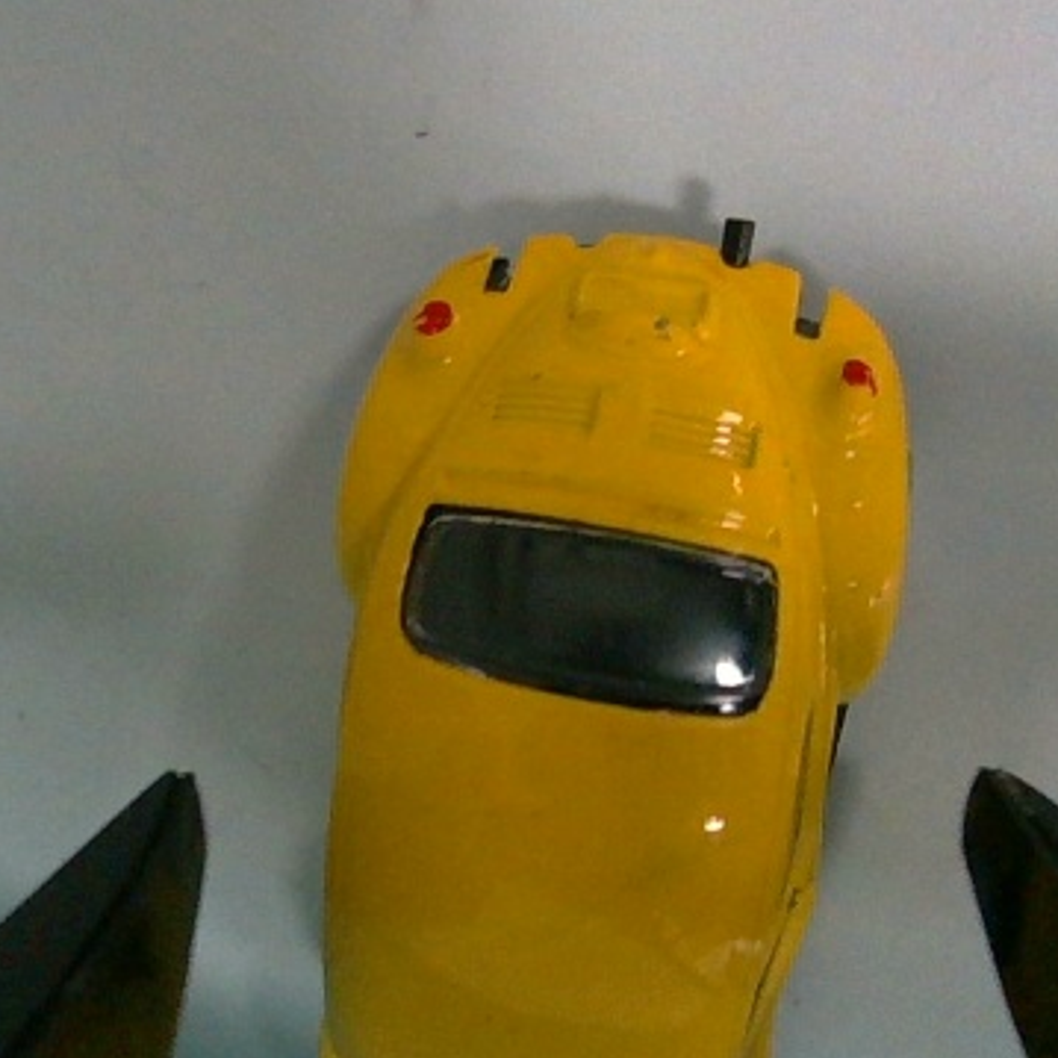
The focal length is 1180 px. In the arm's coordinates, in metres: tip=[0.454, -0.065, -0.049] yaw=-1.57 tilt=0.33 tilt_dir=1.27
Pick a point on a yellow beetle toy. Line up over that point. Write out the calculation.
Yellow beetle toy: at (590, 752)
Where the gripper would land: (561, 780)
Offset right in the picture ~ 0.005 m
Offset up in the picture ~ 0.015 m
Picture right, in the arm's axes = (cos(yaw), sin(yaw)) = (cos(-1.57), sin(-1.57)) = (0.001, -1.000)
Picture up, in the arm's axes = (-sin(yaw), cos(yaw)) = (1.000, 0.001)
Move = offset right * picture right + offset up * picture up = 0.005 * (0.001, -1.000) + 0.015 * (1.000, 0.001) = (0.015, -0.005) m
Target = tip + move = (0.454, -0.065) + (0.015, -0.005) = (0.469, -0.070) m
Distance to move = sqrt(0.015**2 + (-0.005)**2) = 0.016 m
Lined up before the move (within 0.02 m)? 0.016 < 0.02, so yes
